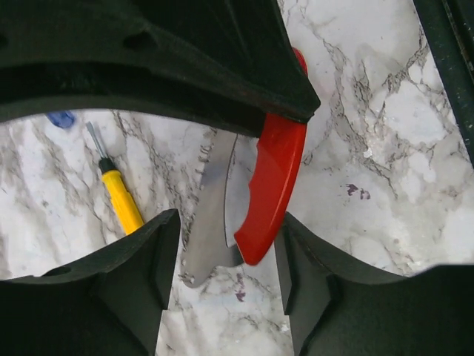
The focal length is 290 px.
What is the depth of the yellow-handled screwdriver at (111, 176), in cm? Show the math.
Actual span ≈ 1.9 cm
Endpoints: (102, 181), (120, 172)
Apparent span = √((120 - 102)² + (181 - 172)²) = 20 px
Distance = focal length · actual span / apparent span = 290 · 1.9 / 20 = 27.6 cm
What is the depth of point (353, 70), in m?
0.262
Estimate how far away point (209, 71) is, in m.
0.093
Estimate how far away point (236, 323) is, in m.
0.258
